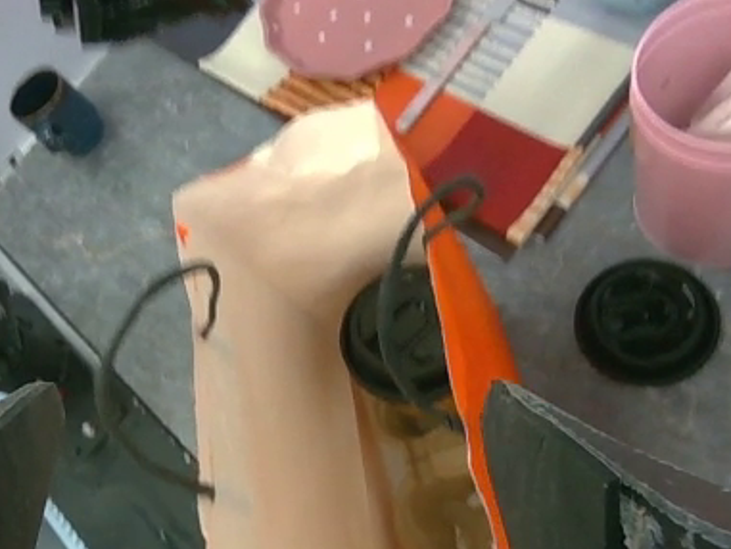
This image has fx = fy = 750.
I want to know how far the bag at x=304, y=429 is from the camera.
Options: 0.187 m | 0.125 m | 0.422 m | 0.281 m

0.422 m

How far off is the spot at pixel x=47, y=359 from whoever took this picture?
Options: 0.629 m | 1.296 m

0.629 m

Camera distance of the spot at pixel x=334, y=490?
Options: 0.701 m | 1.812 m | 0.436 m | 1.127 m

0.436 m

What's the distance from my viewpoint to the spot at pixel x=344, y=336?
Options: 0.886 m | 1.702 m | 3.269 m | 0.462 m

0.462 m

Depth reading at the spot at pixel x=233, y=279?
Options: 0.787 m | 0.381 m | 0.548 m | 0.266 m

0.381 m

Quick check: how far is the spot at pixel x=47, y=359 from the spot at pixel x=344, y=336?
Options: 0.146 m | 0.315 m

0.315 m

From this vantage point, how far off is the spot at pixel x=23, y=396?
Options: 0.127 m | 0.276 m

0.127 m

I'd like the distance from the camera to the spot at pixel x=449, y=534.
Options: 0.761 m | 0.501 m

0.501 m

